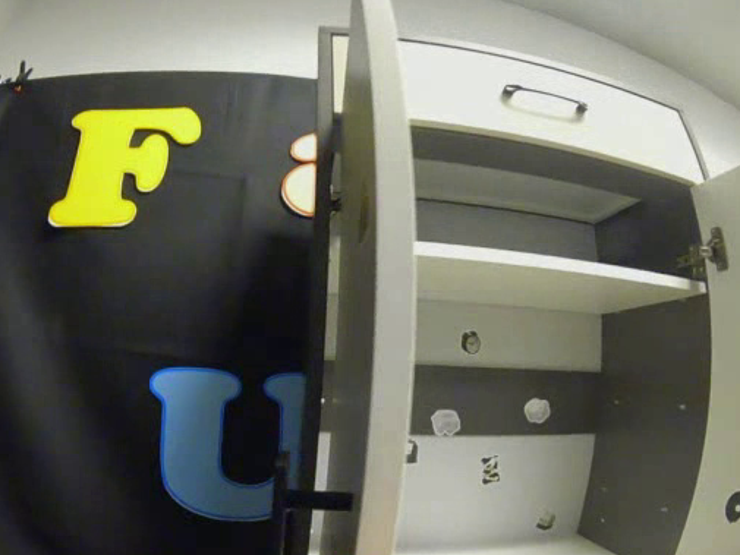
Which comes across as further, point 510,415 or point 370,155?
point 510,415

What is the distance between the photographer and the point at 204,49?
3.175ft

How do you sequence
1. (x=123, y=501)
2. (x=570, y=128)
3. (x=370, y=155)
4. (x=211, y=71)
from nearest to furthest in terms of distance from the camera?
(x=370, y=155) < (x=570, y=128) < (x=123, y=501) < (x=211, y=71)

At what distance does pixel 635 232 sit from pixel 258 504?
32.16 inches

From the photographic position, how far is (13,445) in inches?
23.54

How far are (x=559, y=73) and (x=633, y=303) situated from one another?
382 millimetres

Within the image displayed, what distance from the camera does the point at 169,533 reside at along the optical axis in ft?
2.113

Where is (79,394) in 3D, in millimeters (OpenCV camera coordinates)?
(-492, 218, 665)

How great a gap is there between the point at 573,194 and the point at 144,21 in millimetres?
1094

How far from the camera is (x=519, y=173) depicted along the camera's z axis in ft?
2.035

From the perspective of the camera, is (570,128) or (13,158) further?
(13,158)

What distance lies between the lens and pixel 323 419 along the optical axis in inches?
15.34

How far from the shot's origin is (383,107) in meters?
0.195

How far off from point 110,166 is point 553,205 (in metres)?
0.804

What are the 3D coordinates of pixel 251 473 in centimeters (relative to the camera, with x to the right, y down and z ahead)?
(-19.1, 37.5, 70.7)

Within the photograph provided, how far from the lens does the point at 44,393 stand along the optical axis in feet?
2.115

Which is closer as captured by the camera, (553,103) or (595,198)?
(553,103)

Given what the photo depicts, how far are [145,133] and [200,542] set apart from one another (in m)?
0.904

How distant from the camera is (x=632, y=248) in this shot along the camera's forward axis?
0.689 meters

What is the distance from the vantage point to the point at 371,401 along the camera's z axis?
6.37 inches

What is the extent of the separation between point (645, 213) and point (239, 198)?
0.699 metres

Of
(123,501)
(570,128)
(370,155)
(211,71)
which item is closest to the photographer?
(370,155)

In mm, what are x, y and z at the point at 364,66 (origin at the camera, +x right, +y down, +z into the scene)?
(3, -124, 222)
